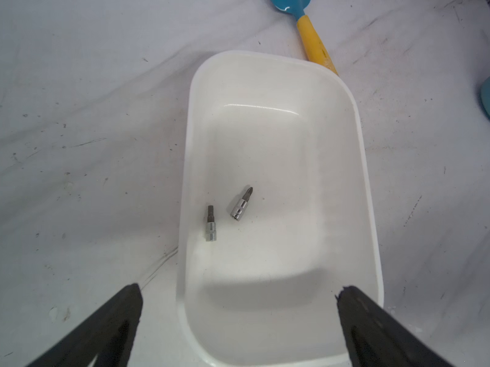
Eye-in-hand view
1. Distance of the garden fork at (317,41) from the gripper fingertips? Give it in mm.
~305 mm
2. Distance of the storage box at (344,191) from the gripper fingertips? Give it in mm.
~163 mm
